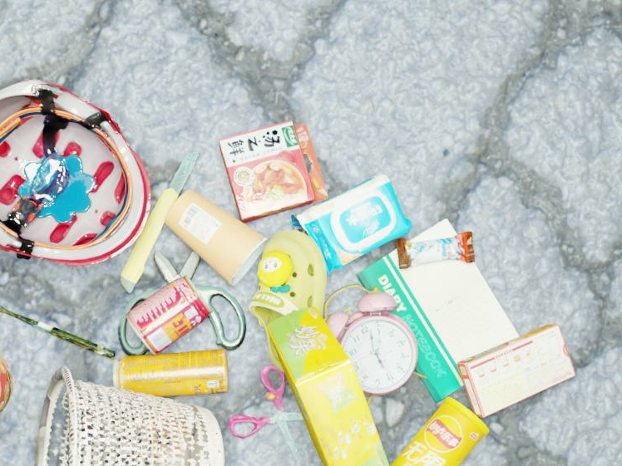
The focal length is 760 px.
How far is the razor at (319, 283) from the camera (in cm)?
103.4
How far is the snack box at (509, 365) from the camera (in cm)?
102.4
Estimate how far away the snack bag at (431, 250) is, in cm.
103.2
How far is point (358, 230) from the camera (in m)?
0.981
